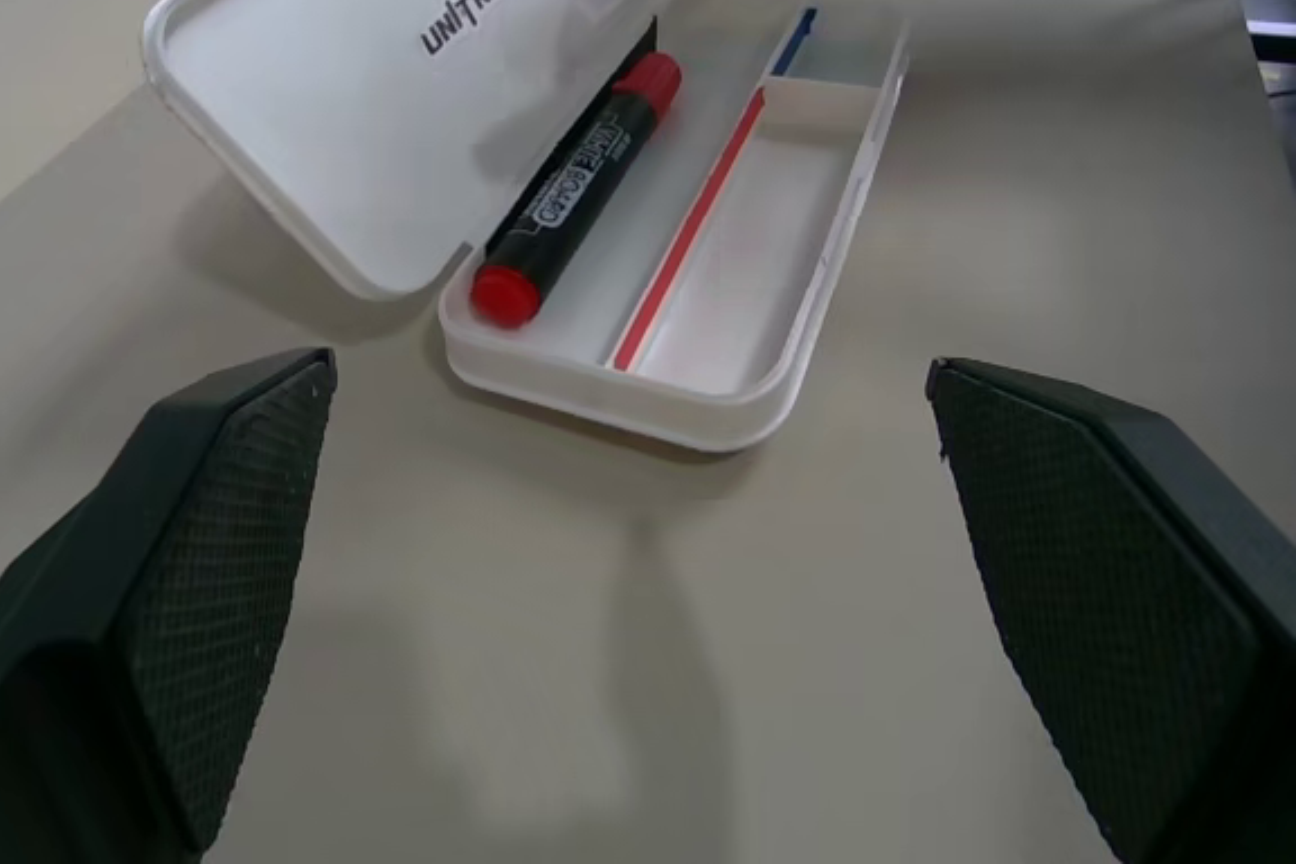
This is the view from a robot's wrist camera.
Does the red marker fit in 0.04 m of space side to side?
yes
